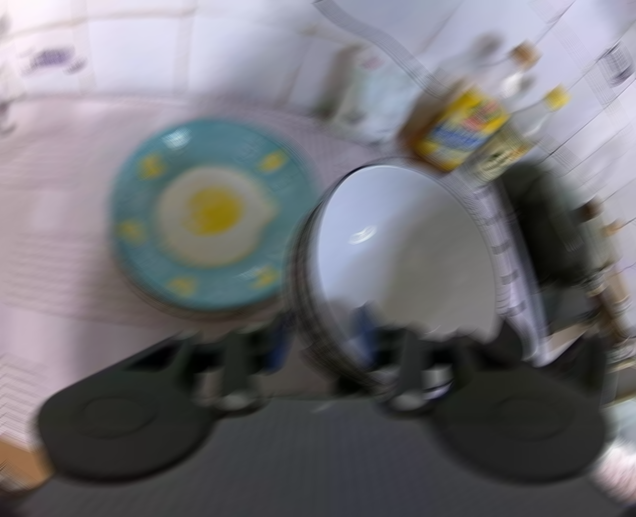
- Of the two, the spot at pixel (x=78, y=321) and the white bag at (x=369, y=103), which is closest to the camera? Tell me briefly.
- I'd say the spot at pixel (x=78, y=321).
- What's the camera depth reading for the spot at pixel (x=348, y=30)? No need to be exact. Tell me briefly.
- The depth is 29 cm.
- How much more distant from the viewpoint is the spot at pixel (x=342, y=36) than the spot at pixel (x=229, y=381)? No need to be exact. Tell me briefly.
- My estimate is 23 cm.
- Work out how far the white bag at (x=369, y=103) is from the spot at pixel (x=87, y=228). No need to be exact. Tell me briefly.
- Best guess: 37 cm.
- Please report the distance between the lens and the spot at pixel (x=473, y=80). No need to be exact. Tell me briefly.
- Depth: 32 cm.
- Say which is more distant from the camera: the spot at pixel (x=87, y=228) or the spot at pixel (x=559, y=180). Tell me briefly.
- That would be the spot at pixel (x=559, y=180).
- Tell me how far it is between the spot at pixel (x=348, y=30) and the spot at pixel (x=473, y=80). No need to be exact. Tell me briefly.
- They're about 19 cm apart.
